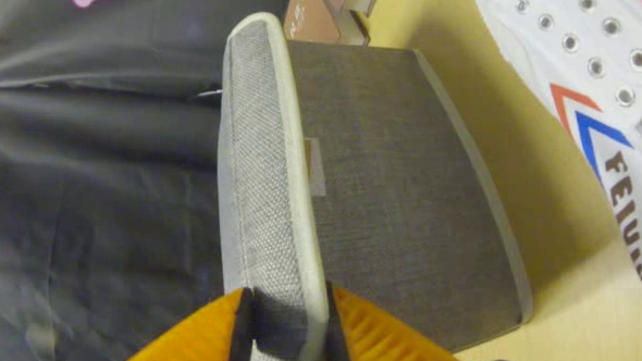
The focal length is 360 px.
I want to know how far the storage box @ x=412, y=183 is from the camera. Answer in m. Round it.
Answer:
0.22
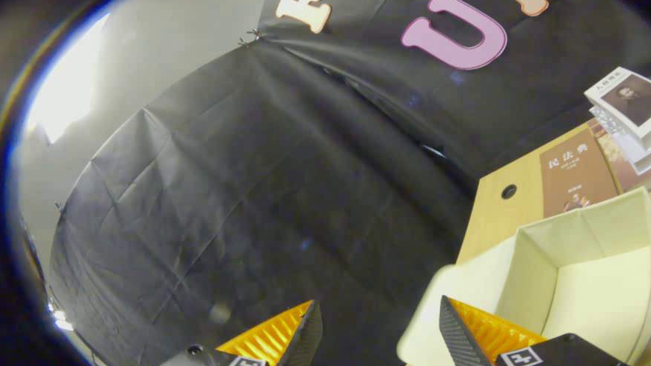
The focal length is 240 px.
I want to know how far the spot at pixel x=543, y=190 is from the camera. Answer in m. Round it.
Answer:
0.38
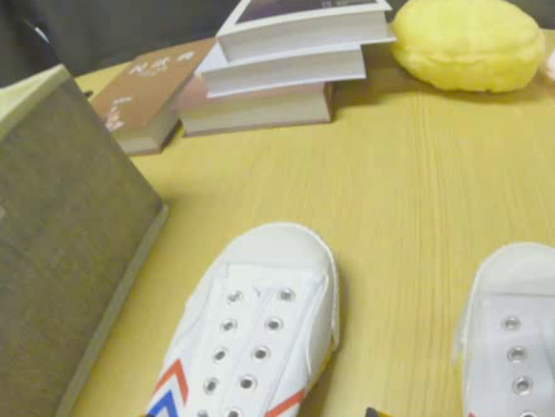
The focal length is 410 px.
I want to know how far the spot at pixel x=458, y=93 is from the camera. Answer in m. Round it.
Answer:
0.40
